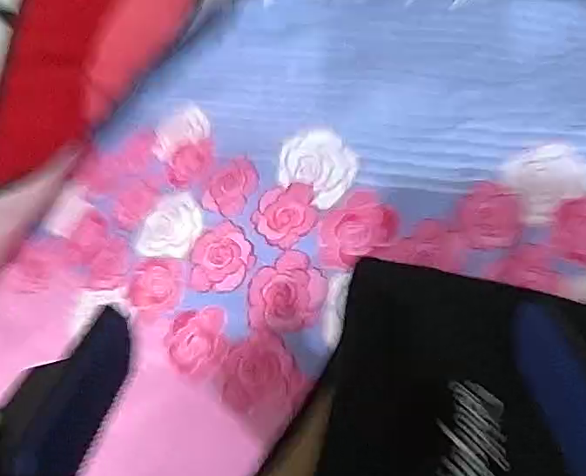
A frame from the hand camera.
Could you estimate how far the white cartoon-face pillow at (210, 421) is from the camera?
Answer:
no white cartoon-face pillow in view
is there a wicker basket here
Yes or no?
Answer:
no
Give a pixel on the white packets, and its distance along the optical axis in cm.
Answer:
not in the image
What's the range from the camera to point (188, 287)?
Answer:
roughly 22.9cm
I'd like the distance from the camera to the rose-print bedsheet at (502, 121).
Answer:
roughly 20.5cm
